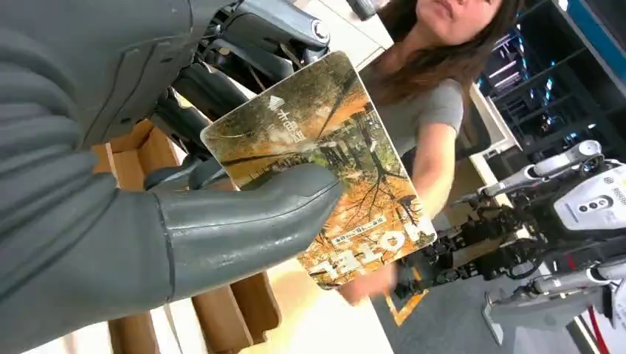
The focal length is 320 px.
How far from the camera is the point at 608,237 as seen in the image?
4.017ft

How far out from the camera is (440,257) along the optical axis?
1736 mm

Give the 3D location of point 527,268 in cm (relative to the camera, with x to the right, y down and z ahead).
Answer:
(95.1, 40.7, 142.6)

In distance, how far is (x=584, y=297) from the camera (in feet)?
5.576

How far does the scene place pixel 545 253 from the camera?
1.355 m

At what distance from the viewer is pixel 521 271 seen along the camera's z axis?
1438 millimetres

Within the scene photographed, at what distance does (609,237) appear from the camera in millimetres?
1223

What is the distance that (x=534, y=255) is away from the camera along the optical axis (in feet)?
4.496

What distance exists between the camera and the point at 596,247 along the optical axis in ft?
4.067

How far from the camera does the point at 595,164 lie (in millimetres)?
1320
